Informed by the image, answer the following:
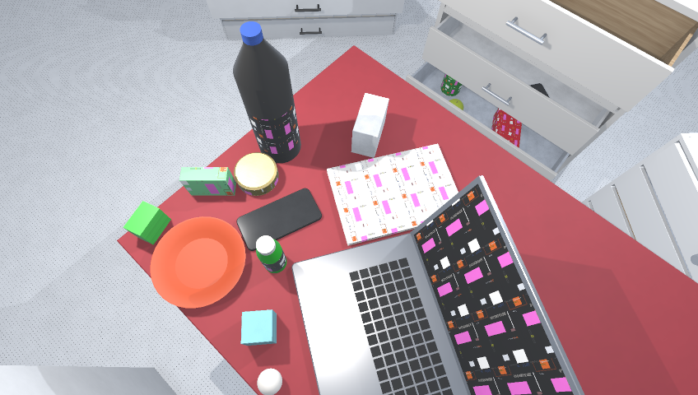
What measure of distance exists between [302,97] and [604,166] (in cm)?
148.0

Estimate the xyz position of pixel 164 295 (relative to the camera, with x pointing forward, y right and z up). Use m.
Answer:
(0.678, -0.323, -0.172)

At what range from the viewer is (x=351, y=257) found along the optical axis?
0.72 metres

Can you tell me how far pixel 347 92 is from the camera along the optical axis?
35.22 inches

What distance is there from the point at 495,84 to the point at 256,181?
94.8 centimetres

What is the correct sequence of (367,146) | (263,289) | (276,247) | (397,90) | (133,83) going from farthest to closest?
(133,83)
(397,90)
(367,146)
(263,289)
(276,247)

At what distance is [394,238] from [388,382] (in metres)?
0.25

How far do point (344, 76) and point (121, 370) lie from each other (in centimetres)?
103.4

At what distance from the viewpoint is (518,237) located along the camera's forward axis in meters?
0.76

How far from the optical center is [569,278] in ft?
2.40

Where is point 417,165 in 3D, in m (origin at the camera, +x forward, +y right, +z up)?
(0.809, 0.143, 0.066)

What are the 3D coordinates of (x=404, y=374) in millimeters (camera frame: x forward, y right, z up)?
(645, 92, -295)

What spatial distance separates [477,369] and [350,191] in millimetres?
387

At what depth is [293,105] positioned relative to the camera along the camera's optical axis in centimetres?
69.7

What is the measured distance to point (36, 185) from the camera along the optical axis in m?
1.60

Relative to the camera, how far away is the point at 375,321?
67.8 centimetres

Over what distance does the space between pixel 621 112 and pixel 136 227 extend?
1.34 metres

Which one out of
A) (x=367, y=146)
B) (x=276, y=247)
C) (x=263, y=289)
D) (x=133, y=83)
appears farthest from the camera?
(x=133, y=83)

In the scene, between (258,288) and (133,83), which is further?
(133,83)

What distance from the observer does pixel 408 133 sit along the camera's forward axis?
0.85 meters

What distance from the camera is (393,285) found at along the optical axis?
70.4cm

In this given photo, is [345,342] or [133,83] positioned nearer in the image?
[345,342]
